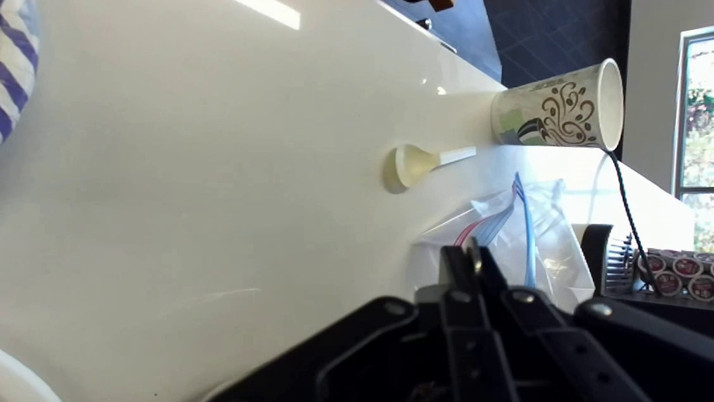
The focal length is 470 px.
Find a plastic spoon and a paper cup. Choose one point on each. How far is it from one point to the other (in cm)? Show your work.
Plastic spoon: pixel (416, 162), depth ≈ 38.7 cm
Paper cup: pixel (560, 112), depth ≈ 44.7 cm
Gap in the image plane ≈ 15.4 cm
Depth gap = 44.7 - 38.7 = 6.0 cm
Total distance = sqrt(gap in the image plane^2 + depth gap^2) = sqrt(15.4^2 + 6.0^2) = 16.5 cm
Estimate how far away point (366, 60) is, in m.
0.35
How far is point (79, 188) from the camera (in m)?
0.21
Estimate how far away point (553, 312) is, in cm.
12.2
